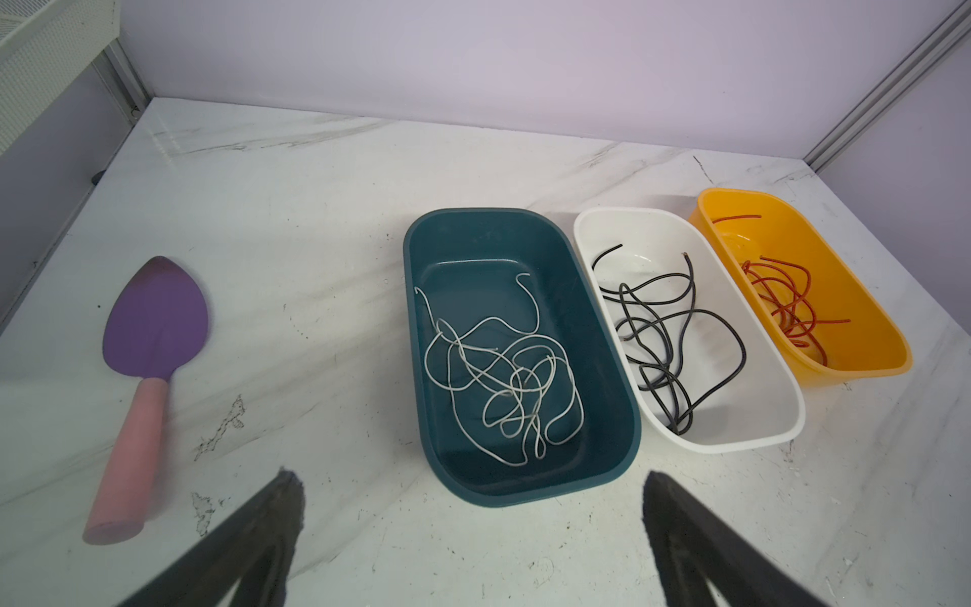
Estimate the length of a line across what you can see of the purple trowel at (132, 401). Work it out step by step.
Physical size ≈ 19.8 cm
Edges: (86, 541), (178, 266)
Size in the image = √((178 − 86)² + (541 − 266)²) = 290 px
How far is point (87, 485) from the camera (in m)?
0.229
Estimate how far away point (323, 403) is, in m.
0.281
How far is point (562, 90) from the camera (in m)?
0.541
